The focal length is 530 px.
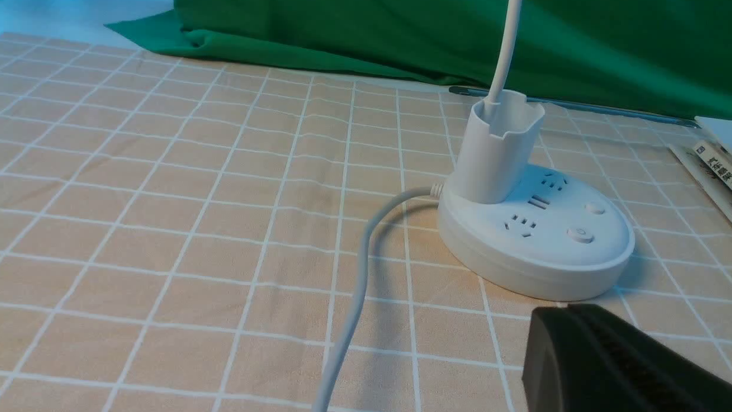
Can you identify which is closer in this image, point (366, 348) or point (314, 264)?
point (366, 348)

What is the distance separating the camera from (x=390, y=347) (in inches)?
11.68

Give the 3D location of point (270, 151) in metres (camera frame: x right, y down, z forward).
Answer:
(-0.081, -0.047, 0.454)

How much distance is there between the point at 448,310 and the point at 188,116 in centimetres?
29.9

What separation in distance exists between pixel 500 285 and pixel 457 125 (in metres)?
0.24

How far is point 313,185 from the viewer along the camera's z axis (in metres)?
0.42

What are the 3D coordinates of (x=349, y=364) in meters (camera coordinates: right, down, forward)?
(-0.009, 0.084, 0.283)

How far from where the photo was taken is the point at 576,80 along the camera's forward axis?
630 mm

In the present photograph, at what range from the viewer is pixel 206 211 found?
374 mm

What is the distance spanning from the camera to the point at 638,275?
383 millimetres

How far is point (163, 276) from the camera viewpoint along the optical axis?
0.32 meters

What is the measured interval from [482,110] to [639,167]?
247 millimetres

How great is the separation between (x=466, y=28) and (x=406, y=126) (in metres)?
0.15

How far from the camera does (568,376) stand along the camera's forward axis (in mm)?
93

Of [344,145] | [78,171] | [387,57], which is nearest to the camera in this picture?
[78,171]

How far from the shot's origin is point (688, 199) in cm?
48.6

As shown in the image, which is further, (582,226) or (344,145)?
(344,145)

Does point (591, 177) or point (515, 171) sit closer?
point (515, 171)

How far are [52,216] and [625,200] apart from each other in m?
0.45

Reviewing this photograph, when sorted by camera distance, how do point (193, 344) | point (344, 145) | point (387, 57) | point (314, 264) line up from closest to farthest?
1. point (193, 344)
2. point (314, 264)
3. point (344, 145)
4. point (387, 57)

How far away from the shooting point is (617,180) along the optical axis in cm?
49.7

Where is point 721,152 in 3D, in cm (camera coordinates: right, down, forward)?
(33.6, -5.1, 50.8)

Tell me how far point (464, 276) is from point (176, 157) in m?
0.24
